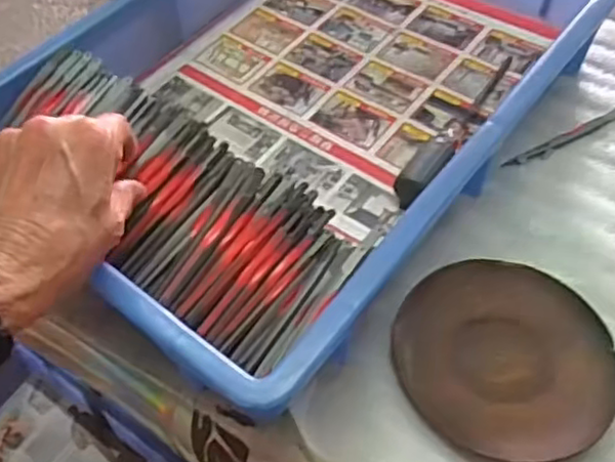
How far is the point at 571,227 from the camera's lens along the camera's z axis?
0.448 meters

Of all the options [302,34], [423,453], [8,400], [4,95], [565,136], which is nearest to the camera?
[423,453]

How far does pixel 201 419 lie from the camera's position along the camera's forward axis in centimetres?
38.3

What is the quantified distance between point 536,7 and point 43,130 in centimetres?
42.2

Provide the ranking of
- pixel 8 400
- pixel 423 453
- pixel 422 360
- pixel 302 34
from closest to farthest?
1. pixel 423 453
2. pixel 422 360
3. pixel 302 34
4. pixel 8 400

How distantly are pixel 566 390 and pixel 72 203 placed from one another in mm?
273

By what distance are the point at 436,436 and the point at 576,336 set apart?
0.102m

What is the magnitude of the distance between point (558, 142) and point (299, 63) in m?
0.202

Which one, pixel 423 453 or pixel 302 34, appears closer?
pixel 423 453

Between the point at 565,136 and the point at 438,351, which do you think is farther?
the point at 565,136

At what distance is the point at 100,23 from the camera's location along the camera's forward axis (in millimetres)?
455

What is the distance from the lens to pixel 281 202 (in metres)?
0.388

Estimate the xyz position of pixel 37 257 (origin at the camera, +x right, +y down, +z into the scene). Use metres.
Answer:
(-0.115, 0.011, 0.282)

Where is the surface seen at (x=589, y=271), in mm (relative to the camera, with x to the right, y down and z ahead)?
(169, 24, 427)

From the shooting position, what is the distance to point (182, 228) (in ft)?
1.293

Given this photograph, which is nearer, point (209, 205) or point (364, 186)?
point (209, 205)

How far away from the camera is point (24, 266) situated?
28.0cm

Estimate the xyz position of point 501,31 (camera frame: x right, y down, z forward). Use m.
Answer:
(0.158, -0.164, 0.558)

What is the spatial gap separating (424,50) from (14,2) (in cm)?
128.2

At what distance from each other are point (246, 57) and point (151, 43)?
7.9cm

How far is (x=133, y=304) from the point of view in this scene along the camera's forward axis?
0.331 m

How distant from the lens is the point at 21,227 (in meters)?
0.284

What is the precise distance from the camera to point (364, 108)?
507 millimetres
